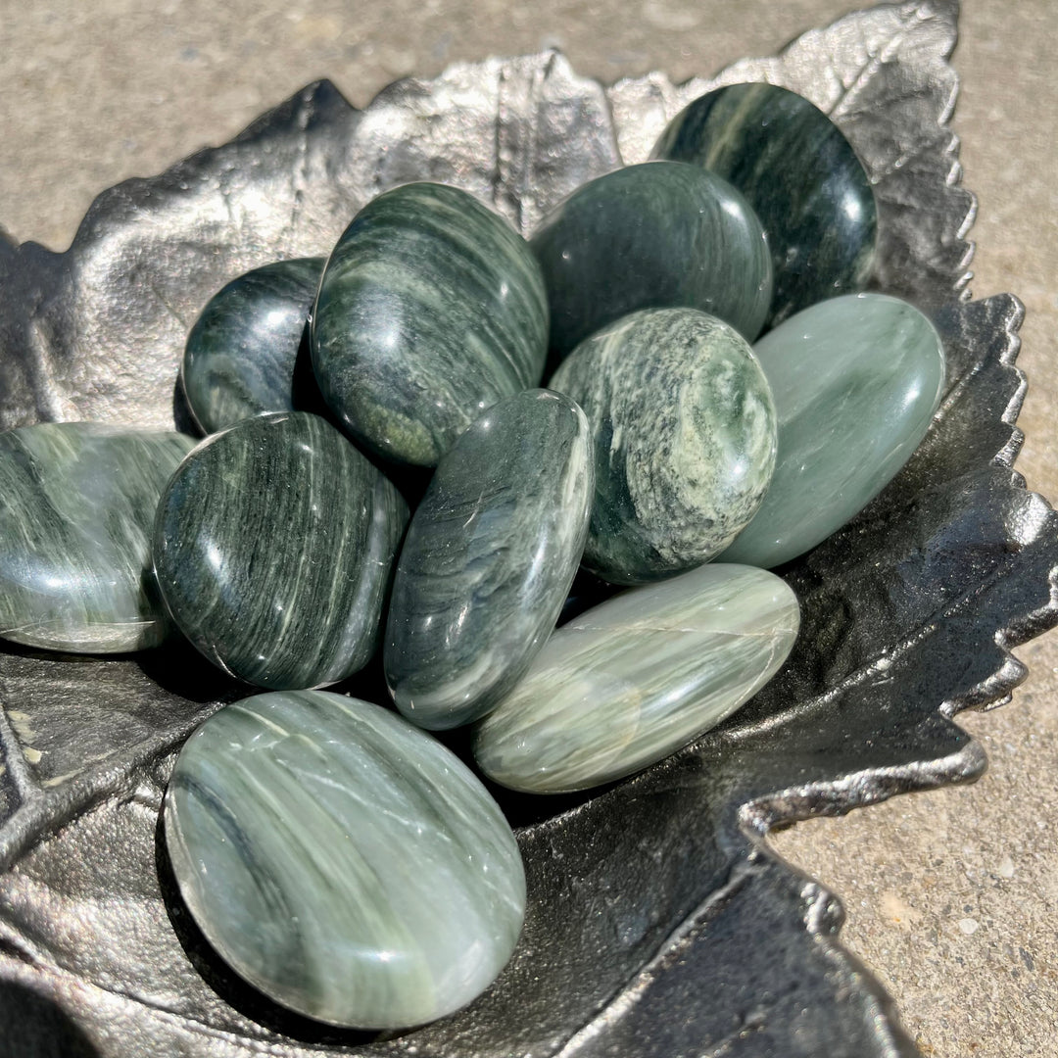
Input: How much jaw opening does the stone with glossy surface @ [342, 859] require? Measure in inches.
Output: Just about 1.4 inches.
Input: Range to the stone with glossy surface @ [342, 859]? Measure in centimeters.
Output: 19.3 centimeters from the camera.
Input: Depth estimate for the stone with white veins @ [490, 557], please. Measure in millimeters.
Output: Depth: 203 millimeters.
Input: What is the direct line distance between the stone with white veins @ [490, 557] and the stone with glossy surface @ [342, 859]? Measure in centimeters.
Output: Straight line: 4.0 centimeters.
